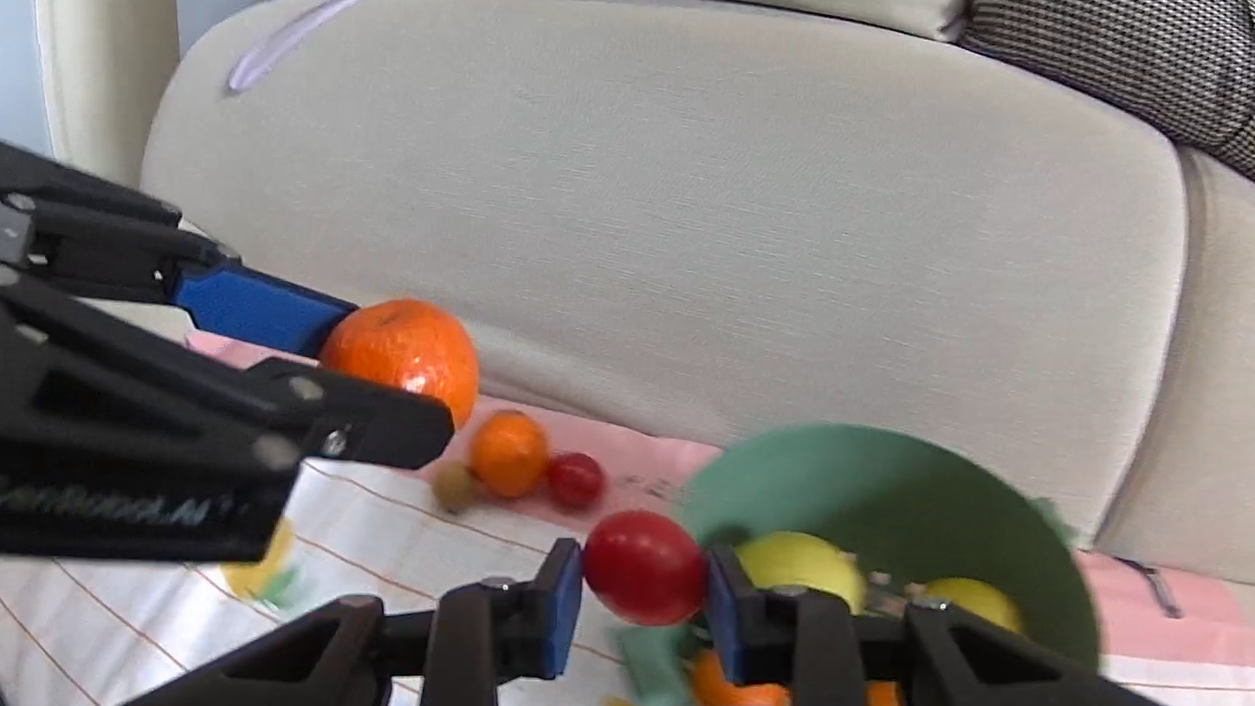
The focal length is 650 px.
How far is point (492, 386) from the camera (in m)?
0.464
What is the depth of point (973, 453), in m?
0.398
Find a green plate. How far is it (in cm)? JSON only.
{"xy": [916, 512], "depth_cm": 31.1}
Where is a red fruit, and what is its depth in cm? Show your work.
Location: (643, 566)
Opposite edges: (644, 511), (644, 625)
Apparent size = 625 − 511 = 114 px
True size ≈ 2.6 cm
Depth = focal length × true size / apparent size = 650 × 2.6 / 114 = 14.8 cm
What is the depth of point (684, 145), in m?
0.391
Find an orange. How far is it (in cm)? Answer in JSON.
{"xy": [406, 344], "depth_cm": 13.4}
